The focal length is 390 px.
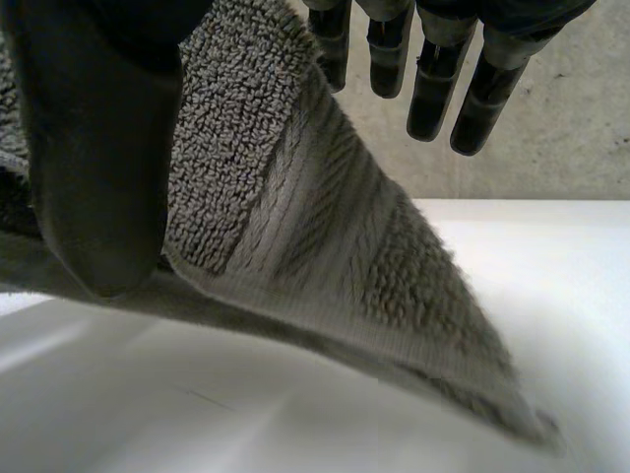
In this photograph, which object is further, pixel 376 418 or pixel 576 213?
pixel 576 213

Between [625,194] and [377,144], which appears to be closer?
[625,194]

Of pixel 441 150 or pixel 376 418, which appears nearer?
pixel 376 418

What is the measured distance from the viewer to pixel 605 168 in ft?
1.665

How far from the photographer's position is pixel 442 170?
62.6 centimetres

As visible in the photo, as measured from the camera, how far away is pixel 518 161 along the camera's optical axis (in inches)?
22.14

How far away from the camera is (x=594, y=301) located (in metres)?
0.249

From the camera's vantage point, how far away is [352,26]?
64.3cm

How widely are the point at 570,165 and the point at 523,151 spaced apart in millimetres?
63

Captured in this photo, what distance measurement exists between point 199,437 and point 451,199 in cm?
52.7

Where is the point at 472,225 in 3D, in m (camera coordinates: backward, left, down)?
(-0.439, -0.183, -0.009)

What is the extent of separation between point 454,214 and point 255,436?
39.6 centimetres

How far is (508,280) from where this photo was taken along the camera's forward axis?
0.941 feet

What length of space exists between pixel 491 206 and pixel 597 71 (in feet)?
0.685

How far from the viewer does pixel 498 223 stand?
43.5 cm

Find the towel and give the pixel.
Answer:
[325, 247]

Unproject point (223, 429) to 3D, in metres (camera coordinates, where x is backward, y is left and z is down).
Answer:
(-0.199, 0.045, 0.101)

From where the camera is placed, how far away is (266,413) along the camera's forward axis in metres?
0.205
